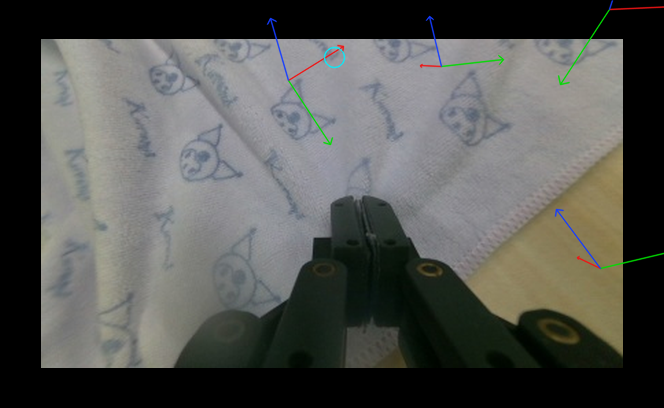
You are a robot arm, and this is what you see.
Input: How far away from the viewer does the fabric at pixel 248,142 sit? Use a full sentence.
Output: The fabric at pixel 248,142 appears at a camera distance of 16.7 centimetres.
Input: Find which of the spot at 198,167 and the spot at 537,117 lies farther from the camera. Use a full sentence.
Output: Between the spot at 198,167 and the spot at 537,117, the object deeper in the scene is the spot at 198,167.
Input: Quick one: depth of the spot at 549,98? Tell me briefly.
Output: The depth of the spot at 549,98 is 13.4 centimetres.
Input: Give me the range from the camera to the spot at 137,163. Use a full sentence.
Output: The camera is separated from the spot at 137,163 by 17.2 centimetres.
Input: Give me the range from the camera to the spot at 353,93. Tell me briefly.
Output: The spot at 353,93 sits 16.6 centimetres from the camera.
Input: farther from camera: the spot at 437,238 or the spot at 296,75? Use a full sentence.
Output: From the camera's viewpoint, the farther of the spot at 437,238 and the spot at 296,75 is the spot at 296,75.
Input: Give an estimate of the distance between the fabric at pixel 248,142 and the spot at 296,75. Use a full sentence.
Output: The straight-line distance between the fabric at pixel 248,142 and the spot at 296,75 is 5.0 centimetres.
